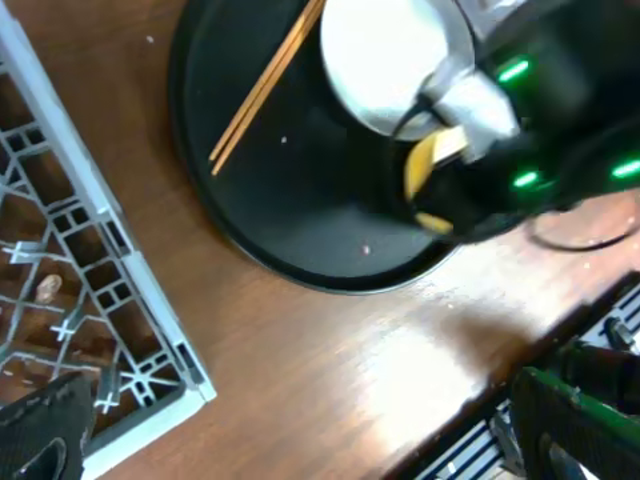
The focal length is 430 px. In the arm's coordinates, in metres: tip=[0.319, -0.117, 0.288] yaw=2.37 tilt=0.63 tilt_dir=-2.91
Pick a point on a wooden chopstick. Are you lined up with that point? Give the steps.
Wooden chopstick: pixel (306, 22)
Going straight down, the gripper lands at: (177, 297)
Offset right in the image ~ 0.113 m
Offset up in the image ~ 0.269 m
Image right, in the arm's axes = (cos(yaw), sin(yaw)) = (cos(2.37), sin(2.37)) = (-0.717, 0.697)
Image up, in the arm's axes = (-sin(yaw), cos(yaw)) = (-0.697, -0.717)
Move = offset right * image right + offset up * image up = 0.113 * (-0.717, 0.697) + 0.269 * (-0.697, -0.717) = (-0.269, -0.114) m
Goal = tip + move = (0.319, -0.117) + (-0.269, -0.114) = (0.050, -0.231) m
Distance to move = sqrt((-0.269)**2 + (-0.114)**2) = 0.292 m
Lined up (within 0.02 m)? 0.292 >= 0.02, so no
